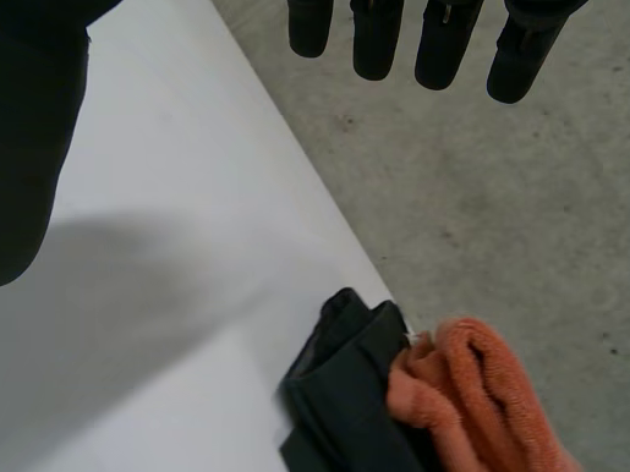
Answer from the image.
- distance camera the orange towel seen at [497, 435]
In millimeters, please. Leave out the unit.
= 263
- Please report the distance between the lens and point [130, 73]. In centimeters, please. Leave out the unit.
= 34.9
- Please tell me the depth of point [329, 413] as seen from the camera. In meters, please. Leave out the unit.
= 0.265
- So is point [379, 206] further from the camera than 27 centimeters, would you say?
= Yes
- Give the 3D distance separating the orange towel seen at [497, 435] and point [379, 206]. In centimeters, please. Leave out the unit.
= 44.0
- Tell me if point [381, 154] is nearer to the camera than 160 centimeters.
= Yes
